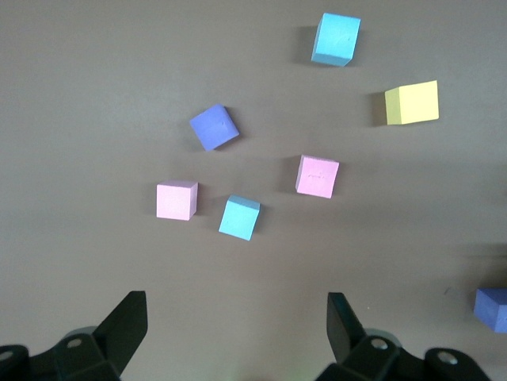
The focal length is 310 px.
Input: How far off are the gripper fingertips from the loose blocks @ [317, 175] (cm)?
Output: about 39.7 centimeters
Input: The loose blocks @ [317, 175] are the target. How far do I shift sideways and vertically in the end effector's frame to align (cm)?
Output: right: 11.6 centimeters and up: 6.1 centimeters
